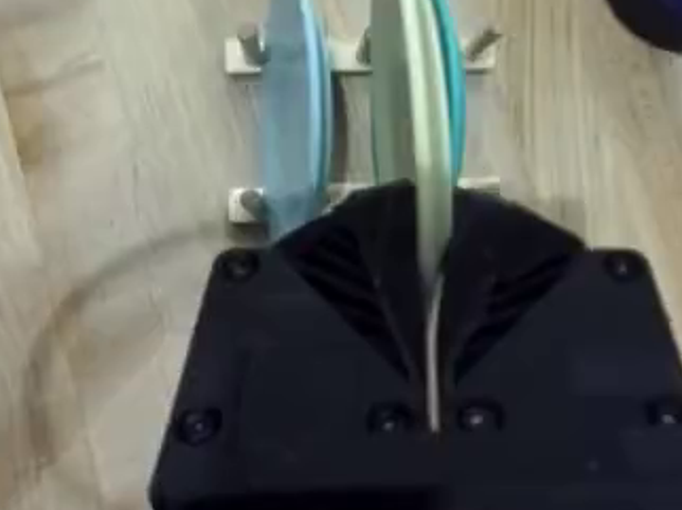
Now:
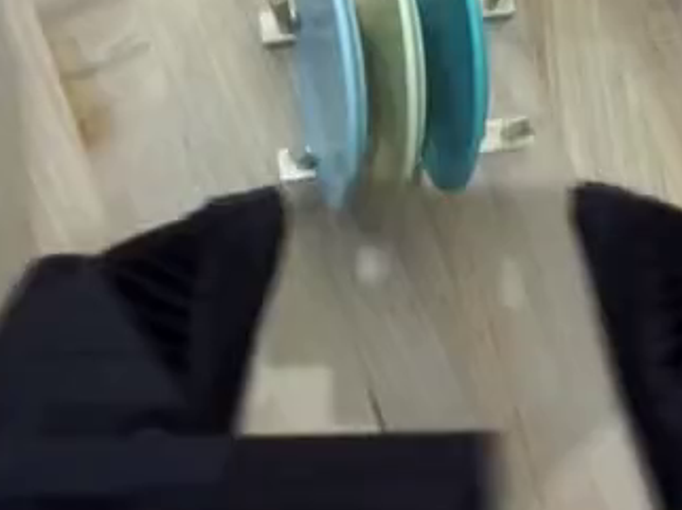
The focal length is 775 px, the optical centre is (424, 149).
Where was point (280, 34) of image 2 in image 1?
[246, 65]
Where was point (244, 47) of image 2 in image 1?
[207, 75]
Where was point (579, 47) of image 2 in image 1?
[557, 105]
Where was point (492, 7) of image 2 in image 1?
[473, 59]
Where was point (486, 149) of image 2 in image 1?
hidden
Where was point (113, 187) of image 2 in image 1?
[49, 214]
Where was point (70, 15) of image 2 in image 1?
[21, 26]
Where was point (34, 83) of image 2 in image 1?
out of view
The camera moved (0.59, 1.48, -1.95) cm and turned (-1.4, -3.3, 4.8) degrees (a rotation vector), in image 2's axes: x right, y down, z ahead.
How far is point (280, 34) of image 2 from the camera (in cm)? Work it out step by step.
In image 1: (246, 65)
Lens distortion: small
With the camera's turn undone = (246, 65) rotated by (1.4, 3.3, -4.8) degrees = (285, 60)
Parallax in y = 60 - 34 = 26 px
Pixels from centre = 60 - 149 = -89 px
Depth = (focal length * move down - pixels from centre * move ahead) / parallax = (775 * 1.48 - (-89) * (-1.95)) / 26 = (1147 - 173.55) / 26 = 973.45 / 26 = 37.4 cm
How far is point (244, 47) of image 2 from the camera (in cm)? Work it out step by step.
In image 1: (207, 75)
Lens distortion: small
With the camera's turn undone = (207, 75) rotated by (1.4, 3.3, -4.8) degrees = (248, 73)
Parallax in y = 73 - 47 = 26 px
Pixels from centre = 73 - 149 = -76 px
Depth = (focal length * move down - pixels from centre * move ahead) / parallax = (775 * 1.48 - (-76) * (-1.95)) / 26 = (1147 - 148.2) / 26 = 998.8 / 26 = 38.4 cm
